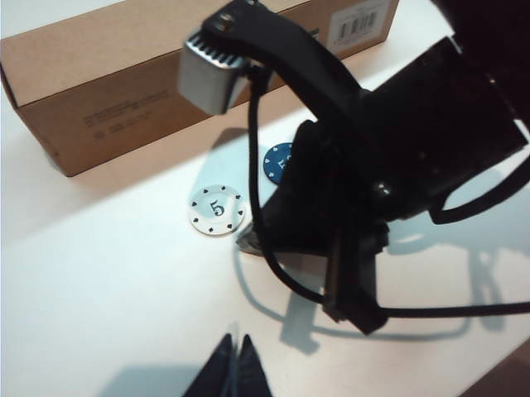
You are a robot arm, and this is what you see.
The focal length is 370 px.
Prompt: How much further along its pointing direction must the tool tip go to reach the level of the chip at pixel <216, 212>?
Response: 5.9 in

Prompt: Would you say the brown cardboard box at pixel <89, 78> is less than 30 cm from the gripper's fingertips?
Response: yes

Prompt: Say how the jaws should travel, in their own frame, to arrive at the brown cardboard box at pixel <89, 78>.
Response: left 3.8 in, then up 1.4 in, then forward 6.2 in

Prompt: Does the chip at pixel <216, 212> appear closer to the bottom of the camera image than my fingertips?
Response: no

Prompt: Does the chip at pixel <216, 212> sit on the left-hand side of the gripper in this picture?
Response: yes

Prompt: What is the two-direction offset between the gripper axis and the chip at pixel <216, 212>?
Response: left 1.2 in, then down 2.0 in

